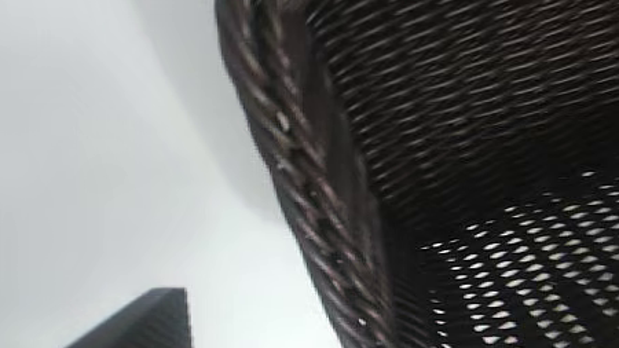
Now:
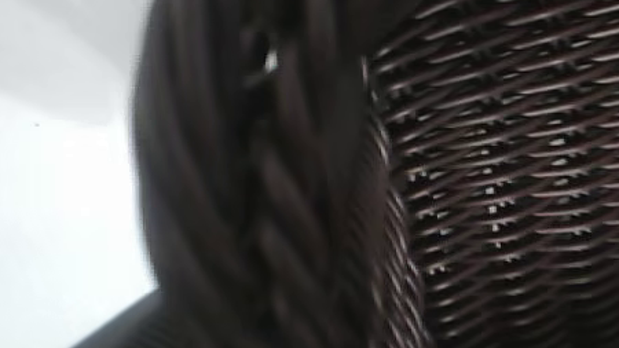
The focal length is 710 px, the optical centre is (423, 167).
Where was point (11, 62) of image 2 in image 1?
[103, 60]
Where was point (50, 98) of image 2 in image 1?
[127, 79]
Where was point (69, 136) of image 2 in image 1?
[140, 102]
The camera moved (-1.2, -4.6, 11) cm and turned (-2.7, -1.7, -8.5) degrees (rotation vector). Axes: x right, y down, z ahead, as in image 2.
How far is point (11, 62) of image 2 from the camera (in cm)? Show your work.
Match in image 1: (103, 60)
Lens distortion: small
With the camera's turn undone = (103, 60) rotated by (2.7, 1.7, 8.5) degrees = (147, -17)
Parallax in x = 147 − 11 = 136 px
Pixels from centre = 147 − 423 = -276 px
Depth = (focal length × move right − pixels from centre × move ahead) ÷ parallax = (710 × (-1.2) − (-276) × 11) ÷ 136 = (-852 − (-3036)) ÷ 136 = 2184 ÷ 136 = 16.1 cm
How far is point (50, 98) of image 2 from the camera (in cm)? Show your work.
Match in image 1: (127, 79)
Lens distortion: small
With the camera's turn undone = (127, 79) rotated by (2.7, 1.7, 8.5) degrees = (168, 5)
Parallax in x = 168 − 50 = 118 px
Pixels from centre = 168 − 423 = -255 px
Depth = (focal length × move right − pixels from centre × move ahead) ÷ parallax = (710 × (-1.2) − (-255) × 11) ÷ 118 = (-852 − (-2805)) ÷ 118 = 1953 ÷ 118 = 16.6 cm
